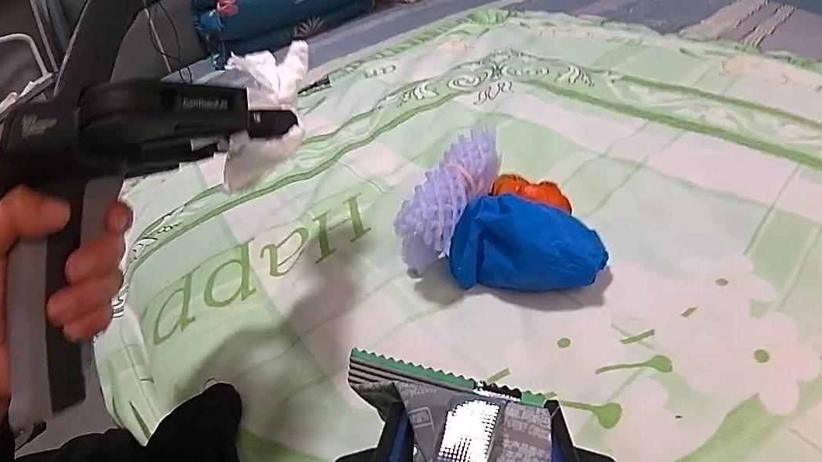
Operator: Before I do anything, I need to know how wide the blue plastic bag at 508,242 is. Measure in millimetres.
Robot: roughly 54 millimetres
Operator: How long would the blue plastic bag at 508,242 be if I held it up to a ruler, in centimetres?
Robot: It comes to about 9.6 centimetres.
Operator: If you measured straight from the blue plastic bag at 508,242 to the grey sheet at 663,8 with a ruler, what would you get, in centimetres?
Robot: ~116.8 centimetres
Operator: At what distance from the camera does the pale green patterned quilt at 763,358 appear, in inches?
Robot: About 8.9 inches.
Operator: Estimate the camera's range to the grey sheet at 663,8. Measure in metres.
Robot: 1.046 metres from the camera.
